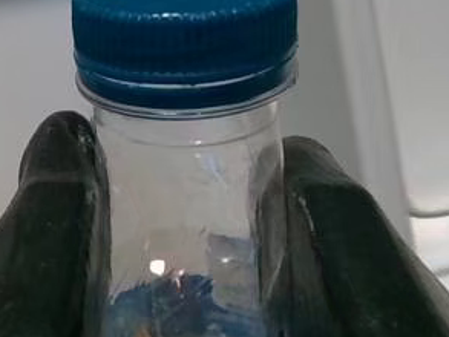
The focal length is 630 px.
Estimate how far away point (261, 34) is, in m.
0.071
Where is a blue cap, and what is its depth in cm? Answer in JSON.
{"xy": [173, 34], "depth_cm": 6.8}
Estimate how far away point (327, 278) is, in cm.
6.5
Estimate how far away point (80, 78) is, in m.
0.080
